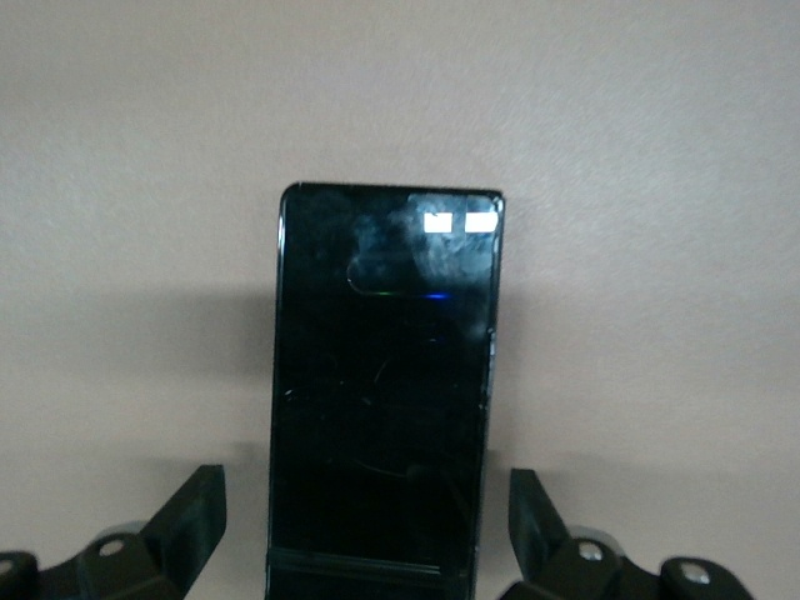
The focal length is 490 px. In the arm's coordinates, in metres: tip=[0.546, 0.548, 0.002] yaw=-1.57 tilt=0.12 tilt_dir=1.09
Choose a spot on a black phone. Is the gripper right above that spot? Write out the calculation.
Black phone: at (390, 269)
Spot straight below the gripper: (371, 478)
Gap right in the image ~ 0.010 m
Gap up in the image ~ 0.070 m
Image right, in the arm's axes = (cos(yaw), sin(yaw)) = (cos(-1.57), sin(-1.57)) = (0.001, -1.000)
Image up, in the arm's axes = (-sin(yaw), cos(yaw)) = (1.000, 0.001)
Move = gap right * image right + gap up * image up = 0.010 * (0.001, -1.000) + 0.070 * (1.000, 0.001) = (0.070, -0.010) m
New position = tip + move = (0.546, 0.548) + (0.070, -0.010) = (0.616, 0.538) m
Length of the move = sqrt(0.070**2 + (-0.010)**2) = 0.071 m
Lined up (within 0.02 m)? 0.071 >= 0.02, so no
